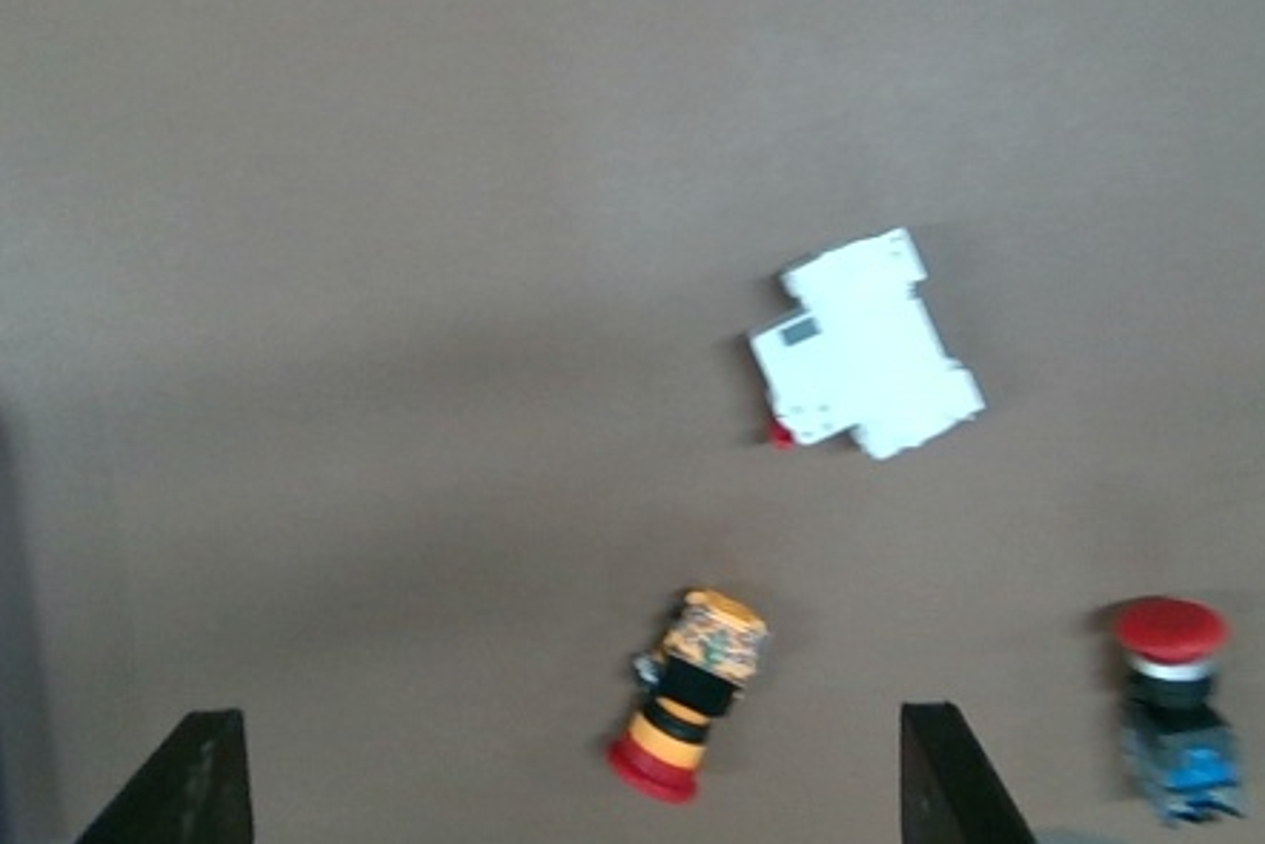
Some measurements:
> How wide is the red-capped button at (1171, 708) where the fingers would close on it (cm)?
Around 3.4 cm, I'd say.
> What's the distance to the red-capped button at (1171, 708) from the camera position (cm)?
41.3 cm.
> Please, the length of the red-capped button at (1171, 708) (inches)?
Maybe 3.2 in.
